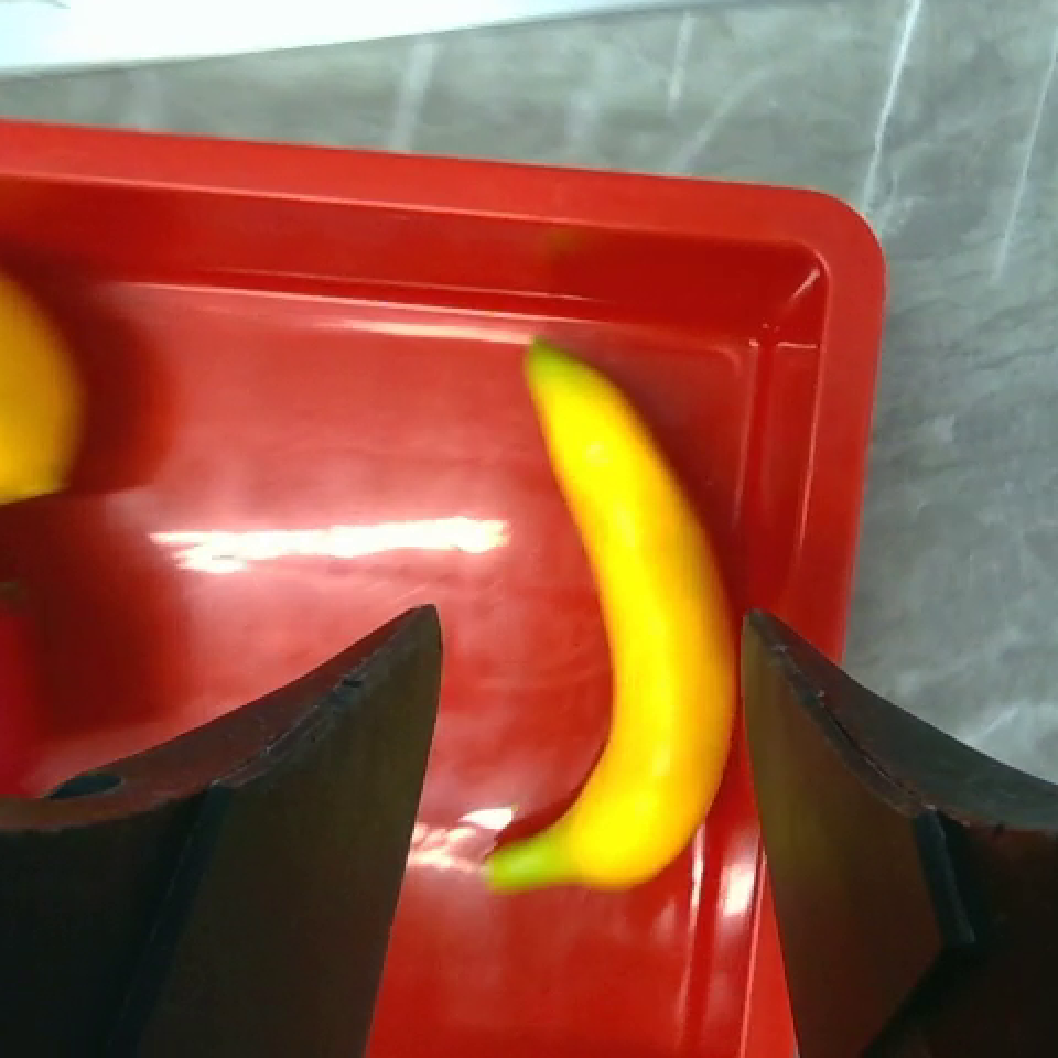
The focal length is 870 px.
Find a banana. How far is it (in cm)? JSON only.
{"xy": [640, 805], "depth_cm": 23.6}
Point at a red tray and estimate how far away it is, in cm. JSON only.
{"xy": [298, 325], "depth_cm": 26.9}
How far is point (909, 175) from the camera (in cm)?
26.2
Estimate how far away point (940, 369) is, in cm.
26.4
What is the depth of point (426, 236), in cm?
21.0
